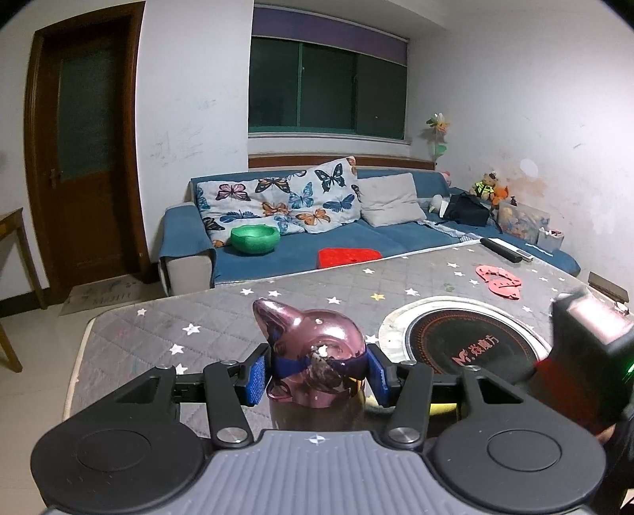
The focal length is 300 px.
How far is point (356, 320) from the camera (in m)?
0.435
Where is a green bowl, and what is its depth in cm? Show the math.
Position in the image: (255, 237)
Edge pixels: (228, 240), (279, 240)
Size in the image = 279 - 228 = 51 px
Actual size ~ 26.6 cm
Depth = focal length * actual size / size in the image = 300 * 26.6 / 51 = 156.5 cm
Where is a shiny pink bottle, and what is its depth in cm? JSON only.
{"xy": [317, 352], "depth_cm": 12.2}
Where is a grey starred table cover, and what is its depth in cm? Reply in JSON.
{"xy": [206, 312], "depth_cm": 45.4}
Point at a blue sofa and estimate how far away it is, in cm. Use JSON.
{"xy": [356, 237], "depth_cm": 183.4}
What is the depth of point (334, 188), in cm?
202.3
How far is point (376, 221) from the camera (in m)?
2.050
